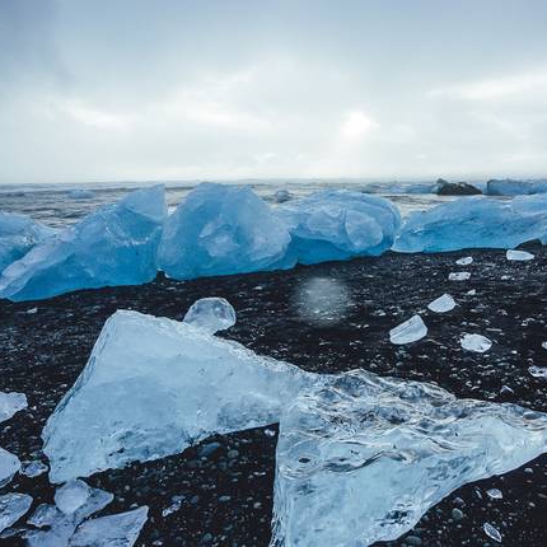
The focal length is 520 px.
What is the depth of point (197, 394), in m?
1.324
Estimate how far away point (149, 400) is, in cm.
128.8
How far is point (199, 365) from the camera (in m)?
1.367
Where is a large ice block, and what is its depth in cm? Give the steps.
Position in the image: (162, 394)
Edges: (45, 428), (317, 377)
Span in pixels = √((317 - 45)² + (428 - 377)²) = 277 px
Physical span ≈ 70.0 cm
Distance = focal length × physical span / span in pixels = 520 × 70.0 / 277 = 131.4 cm
